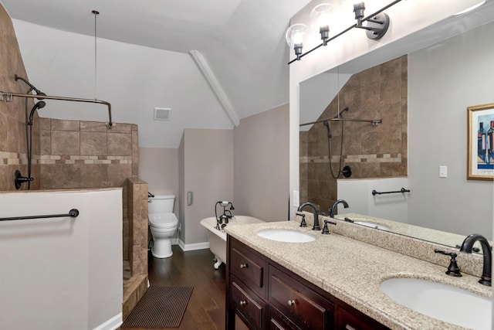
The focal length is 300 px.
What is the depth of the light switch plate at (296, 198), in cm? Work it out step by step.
Edge pixels: (296, 190), (296, 207)
Physical span ≈ 12.9 cm
Span in the image = 207 - 190 = 17 px
Depth = focal length × physical span / span in the image = 300 × 12.9 / 17 = 227.6 cm
